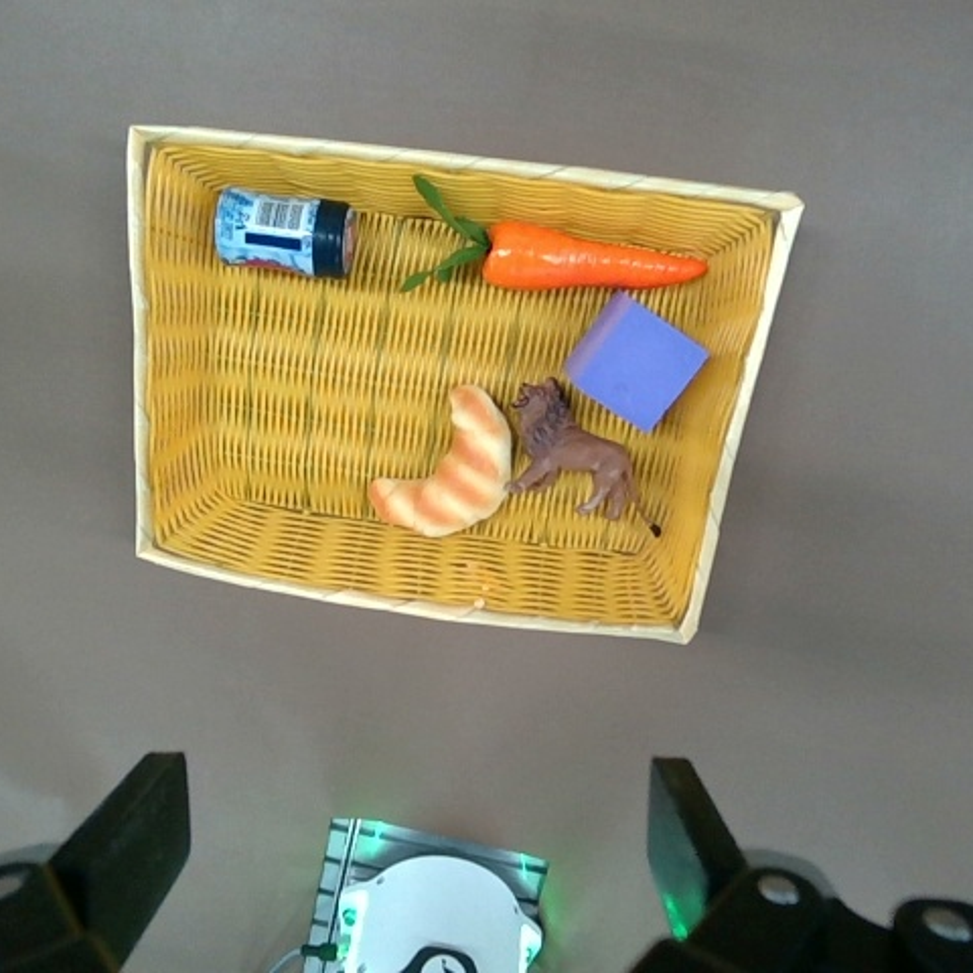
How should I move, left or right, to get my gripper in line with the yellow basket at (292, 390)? Left.
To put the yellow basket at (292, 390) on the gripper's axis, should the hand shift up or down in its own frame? Up.
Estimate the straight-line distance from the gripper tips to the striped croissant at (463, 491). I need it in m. 0.369 m.
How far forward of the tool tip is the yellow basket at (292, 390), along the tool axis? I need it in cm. 40.1 cm.
